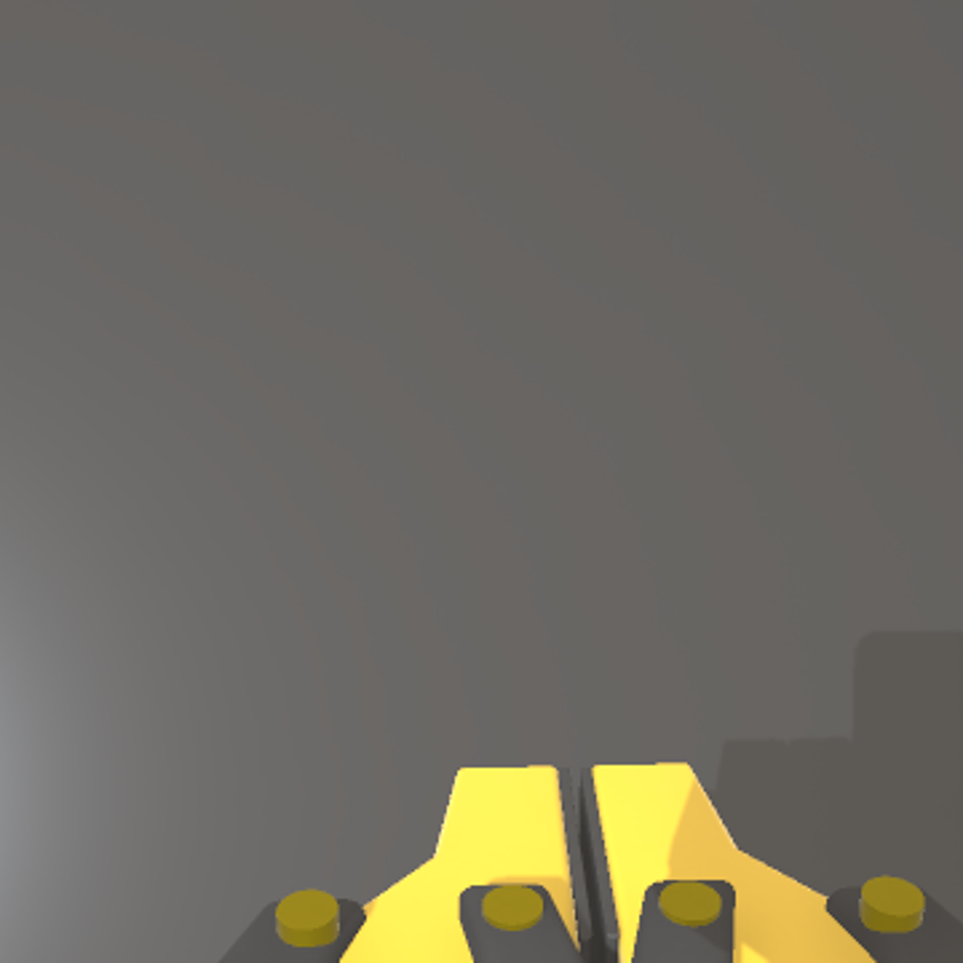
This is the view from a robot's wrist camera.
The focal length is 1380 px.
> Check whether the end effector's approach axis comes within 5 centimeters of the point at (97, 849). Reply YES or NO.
NO.
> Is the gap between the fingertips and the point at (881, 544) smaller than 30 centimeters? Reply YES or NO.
YES.
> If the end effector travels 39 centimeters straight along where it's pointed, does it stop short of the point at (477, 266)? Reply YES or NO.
NO.
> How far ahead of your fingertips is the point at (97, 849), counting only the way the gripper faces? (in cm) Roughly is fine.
The forward offset of the point at (97, 849) from the gripper's fingertips along the approach axis is 9 centimeters.
